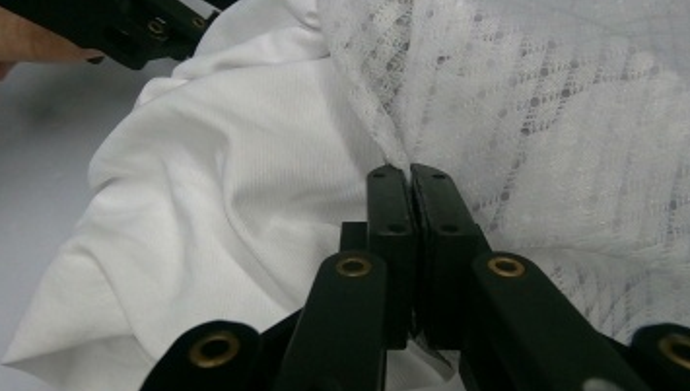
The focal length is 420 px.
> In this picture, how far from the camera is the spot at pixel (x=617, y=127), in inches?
3.9in
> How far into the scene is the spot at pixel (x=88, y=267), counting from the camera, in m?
0.128m
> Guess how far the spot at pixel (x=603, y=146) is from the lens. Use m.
0.099m
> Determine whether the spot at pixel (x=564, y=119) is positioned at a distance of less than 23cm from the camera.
yep
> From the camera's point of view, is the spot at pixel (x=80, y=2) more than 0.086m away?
yep
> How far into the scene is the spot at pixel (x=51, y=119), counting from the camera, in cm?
23.4cm
